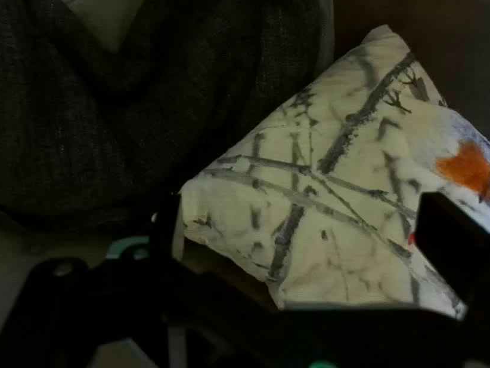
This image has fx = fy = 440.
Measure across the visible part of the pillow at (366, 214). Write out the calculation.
Real size ≈ 35.3 cm
Edges: (271, 292), (473, 127)
Size in pixels = √((473 - 271)² + (292 - 127)²) = 261 px
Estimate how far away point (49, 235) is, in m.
0.674
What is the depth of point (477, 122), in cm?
75.3
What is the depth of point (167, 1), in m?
0.626
